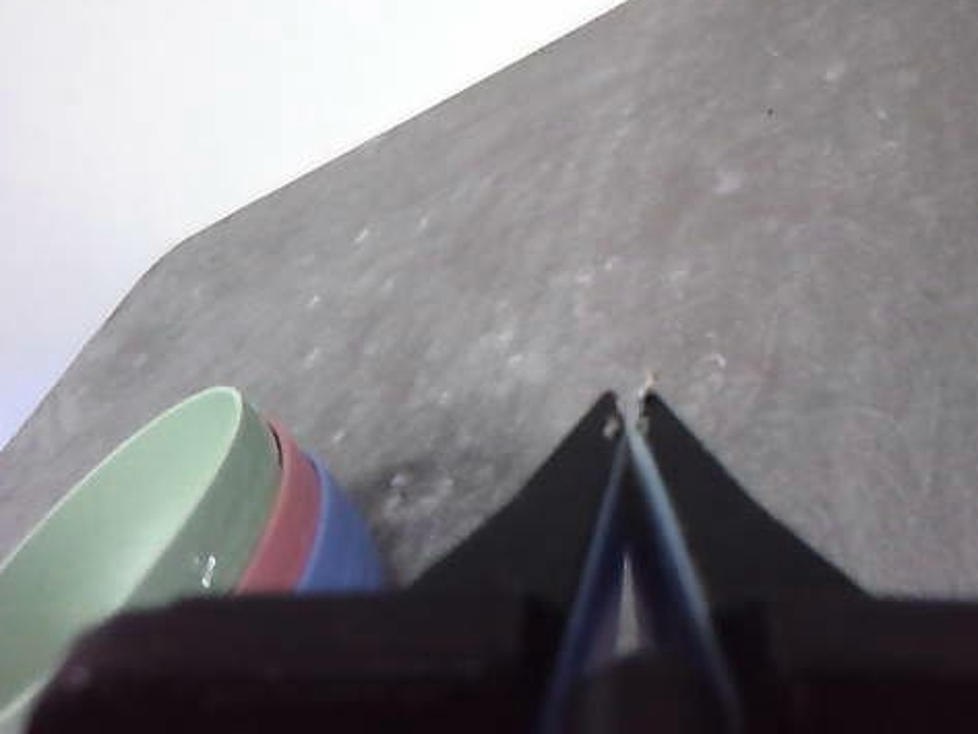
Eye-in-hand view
TCP lateral offset to the green bowl at [106, 536]	22.0 cm left.
